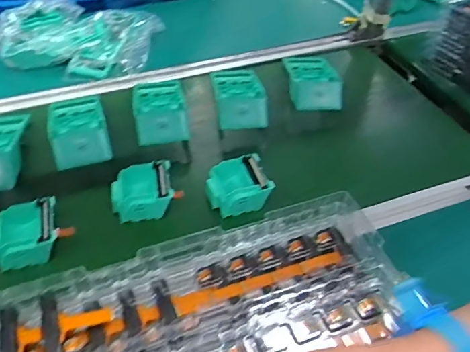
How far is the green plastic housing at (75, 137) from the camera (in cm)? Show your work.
Opposite edges: (72, 99), (86, 165)
True size ~ 10.8 cm
Size in the image = sqrt((86 - 72)**2 + (165 - 99)**2) = 67 px
Focal length ~ 450 px
Distance from the camera = focal length * true size / size in the image = 450 * 10.8 / 67 = 72.5 cm
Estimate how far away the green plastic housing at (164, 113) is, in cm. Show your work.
Opposite edges: (155, 82), (163, 143)
True size ~ 10.6 cm
Size in the image = sqrt((163 - 155)**2 + (143 - 82)**2) = 62 px
Distance from the camera = focal length * true size / size in the image = 450 * 10.6 / 62 = 76.9 cm
